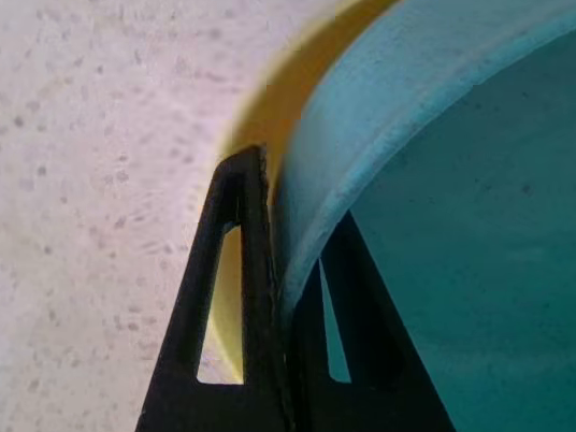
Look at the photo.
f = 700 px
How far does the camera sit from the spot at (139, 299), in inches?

Approximately 9.2 inches.

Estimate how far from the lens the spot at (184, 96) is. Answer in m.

It's 0.201 metres away.

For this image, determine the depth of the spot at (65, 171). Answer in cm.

Its depth is about 21.0 centimetres.

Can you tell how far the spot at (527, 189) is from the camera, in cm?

Roughly 15.9 centimetres from the viewpoint.

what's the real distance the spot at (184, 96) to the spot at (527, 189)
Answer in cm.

It comes to 9.6 centimetres.

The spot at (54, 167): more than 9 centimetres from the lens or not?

Yes

